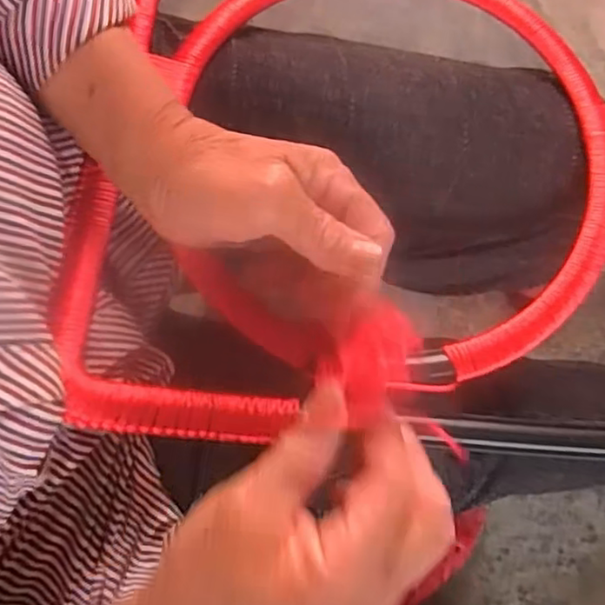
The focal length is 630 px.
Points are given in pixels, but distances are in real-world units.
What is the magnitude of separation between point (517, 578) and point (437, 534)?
0.538 metres

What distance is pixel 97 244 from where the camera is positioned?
1.058 ft

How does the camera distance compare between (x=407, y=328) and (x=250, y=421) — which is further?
(x=250, y=421)

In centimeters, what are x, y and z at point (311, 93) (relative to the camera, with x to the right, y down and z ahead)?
(0.6, -12.3, 35.1)

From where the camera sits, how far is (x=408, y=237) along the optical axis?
392mm

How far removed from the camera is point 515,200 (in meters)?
0.363

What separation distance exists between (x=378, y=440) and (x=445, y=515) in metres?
0.050

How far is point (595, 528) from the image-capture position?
74.3 centimetres

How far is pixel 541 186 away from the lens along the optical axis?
14.15 inches

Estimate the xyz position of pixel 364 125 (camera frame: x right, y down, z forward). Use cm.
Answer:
(3.7, -10.5, 35.2)

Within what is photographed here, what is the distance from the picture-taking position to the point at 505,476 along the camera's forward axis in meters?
0.530

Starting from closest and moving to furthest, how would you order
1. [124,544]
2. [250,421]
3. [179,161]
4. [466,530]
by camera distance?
[179,161] < [250,421] < [124,544] < [466,530]

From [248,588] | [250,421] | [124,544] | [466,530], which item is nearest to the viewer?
[248,588]

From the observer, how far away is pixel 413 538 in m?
0.260

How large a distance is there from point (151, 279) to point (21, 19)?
0.464 feet

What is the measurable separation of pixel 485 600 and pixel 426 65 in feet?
2.010

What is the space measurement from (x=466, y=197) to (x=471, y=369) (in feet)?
0.338

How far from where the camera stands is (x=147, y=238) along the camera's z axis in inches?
13.36

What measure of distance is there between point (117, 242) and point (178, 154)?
0.085 m

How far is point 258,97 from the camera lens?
13.81 inches

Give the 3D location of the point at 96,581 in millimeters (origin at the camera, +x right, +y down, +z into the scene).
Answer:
(-105, 140, 355)

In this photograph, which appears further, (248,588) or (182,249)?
(182,249)

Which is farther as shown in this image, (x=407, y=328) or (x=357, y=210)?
(x=357, y=210)
